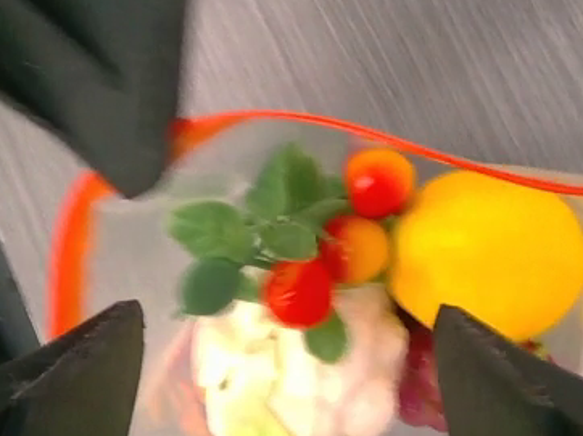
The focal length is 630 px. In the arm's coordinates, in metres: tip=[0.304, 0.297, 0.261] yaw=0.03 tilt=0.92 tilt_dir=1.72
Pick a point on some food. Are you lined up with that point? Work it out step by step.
Food: pixel (355, 243)
Spot straight below the gripper: (317, 306)
Error right in the picture ≈ 0.012 m
Error up in the picture ≈ 0.021 m
Picture right, in the arm's axes = (cos(yaw), sin(yaw)) = (cos(0.03), sin(0.03)) = (1.000, 0.030)
Picture up, in the arm's axes = (-sin(yaw), cos(yaw)) = (-0.030, 1.000)
Move = error right · picture right + error up · picture up = 0.012 · (1.000, 0.030) + 0.021 · (-0.030, 1.000) = (0.011, 0.021) m
New position = tip + move = (0.304, 0.297) + (0.011, 0.021) = (0.315, 0.318) m
Distance to move = √(0.011² + 0.021²) = 0.024 m
Lined up (within 0.02 m)? 0.024 ≥ 0.02, so no
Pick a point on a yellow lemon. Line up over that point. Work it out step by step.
Yellow lemon: pixel (487, 245)
Spot straight below the gripper: (317, 306)
Error right in the picture ≈ 0.058 m
Error up in the picture ≈ 0.020 m
Picture right, in the arm's axes = (cos(yaw), sin(yaw)) = (cos(0.03), sin(0.03)) = (1.000, 0.030)
Picture up, in the arm's axes = (-sin(yaw), cos(yaw)) = (-0.030, 1.000)
Move = error right · picture right + error up · picture up = 0.058 · (1.000, 0.030) + 0.020 · (-0.030, 1.000) = (0.057, 0.022) m
New position = tip + move = (0.304, 0.297) + (0.057, 0.022) = (0.361, 0.319) m
Distance to move = √(0.057² + 0.022²) = 0.061 m
Lined up before moving (within 0.02 m)? 0.061 ≥ 0.02, so no
